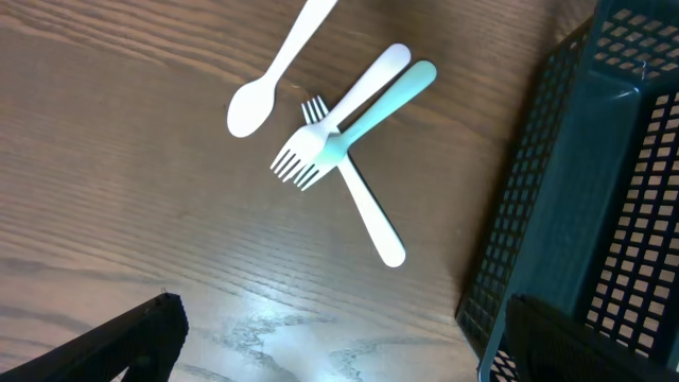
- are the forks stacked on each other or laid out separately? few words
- overlapping in a crossed pile
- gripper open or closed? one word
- Open
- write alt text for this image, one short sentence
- Plastic forks and a spoon lie on a wooden surface beside a dark green-blue perforated basket, with black gripper fingers at the bottom edge.
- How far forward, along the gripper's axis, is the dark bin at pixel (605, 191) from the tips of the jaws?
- ~20.9 centimeters
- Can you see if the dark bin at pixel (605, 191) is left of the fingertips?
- no
